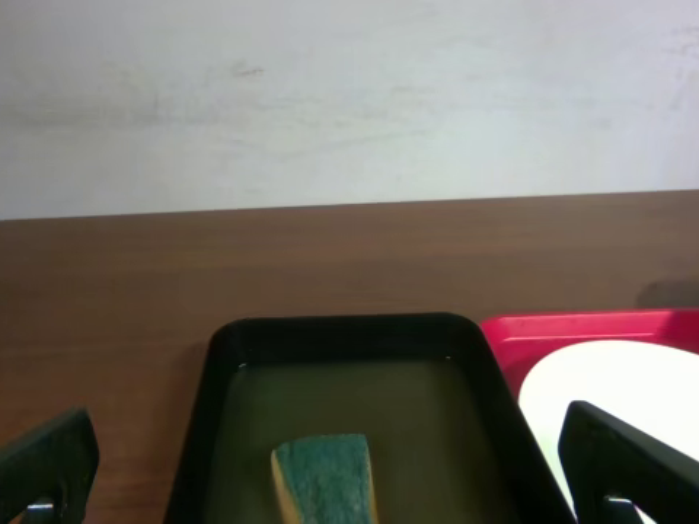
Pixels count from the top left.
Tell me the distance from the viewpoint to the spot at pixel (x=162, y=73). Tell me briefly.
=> Roughly 52.5 centimetres.
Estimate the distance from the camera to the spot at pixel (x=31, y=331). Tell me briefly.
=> Depth: 39.3 centimetres.
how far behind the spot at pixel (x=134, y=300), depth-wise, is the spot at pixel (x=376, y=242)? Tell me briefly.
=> That's about 10.7 centimetres.
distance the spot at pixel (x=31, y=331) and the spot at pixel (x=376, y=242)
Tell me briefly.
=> Approximately 34.7 centimetres.
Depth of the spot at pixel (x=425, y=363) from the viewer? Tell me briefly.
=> Around 35.9 centimetres.
